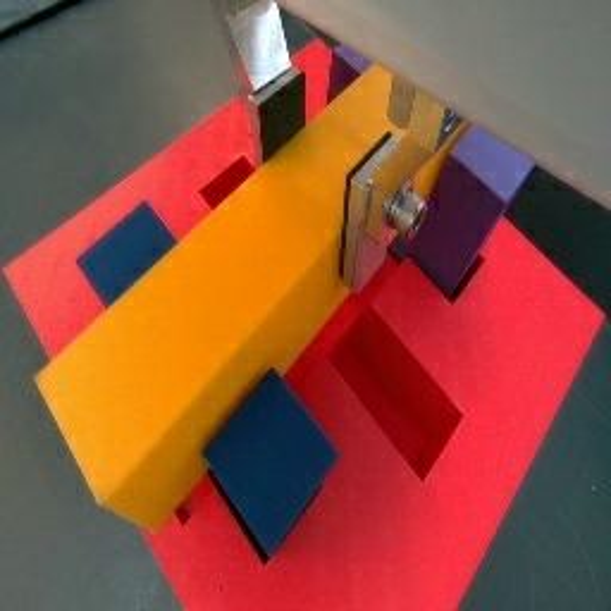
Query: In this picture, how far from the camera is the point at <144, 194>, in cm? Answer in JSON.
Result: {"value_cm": 21.0}
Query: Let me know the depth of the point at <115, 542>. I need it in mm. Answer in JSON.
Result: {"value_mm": 195}
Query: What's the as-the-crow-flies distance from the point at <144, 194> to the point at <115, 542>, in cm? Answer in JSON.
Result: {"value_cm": 14.3}
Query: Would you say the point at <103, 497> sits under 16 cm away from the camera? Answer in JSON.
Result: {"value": true}
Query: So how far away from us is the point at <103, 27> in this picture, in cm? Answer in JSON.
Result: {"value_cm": 33.8}
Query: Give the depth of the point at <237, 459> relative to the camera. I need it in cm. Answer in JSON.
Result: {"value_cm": 11.3}
